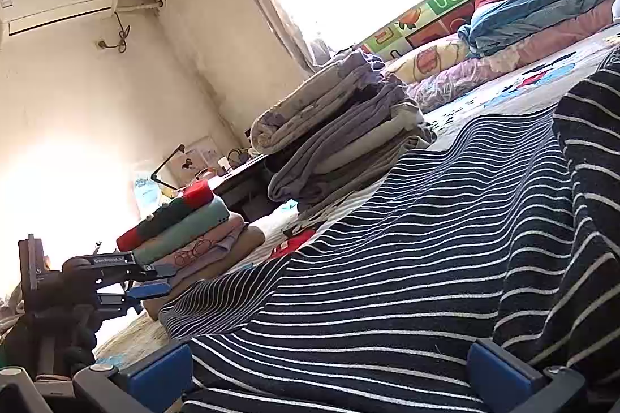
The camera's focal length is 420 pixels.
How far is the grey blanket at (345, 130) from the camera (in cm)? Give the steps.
Physical span ≈ 28.4 cm
Edge pixels: (270, 197), (401, 82)
Span in pixels = √((401 − 270)² + (197 − 82)²) = 174 px
Distance = focal length × physical span ÷ span in pixels = 420 × 28.4 ÷ 174 = 68.6 cm
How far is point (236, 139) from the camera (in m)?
2.57
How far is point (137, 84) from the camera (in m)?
2.18
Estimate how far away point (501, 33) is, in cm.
110.7
